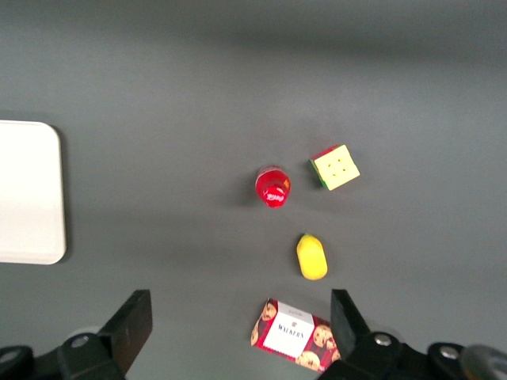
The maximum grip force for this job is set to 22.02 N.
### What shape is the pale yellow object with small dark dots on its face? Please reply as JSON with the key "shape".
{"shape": "cube"}

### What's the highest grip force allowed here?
22.02 N

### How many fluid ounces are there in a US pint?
There are 16 US fluid ounces in a US pint.

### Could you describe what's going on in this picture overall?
A few small, colourful objects are spread out on a plain grey surface, including a box with cookies pictured on it. A white, flat item with rounded corners is partly visible at the left edge. Two black gripper fingers reach in from the bottom of the view.

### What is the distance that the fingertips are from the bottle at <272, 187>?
29.6 cm

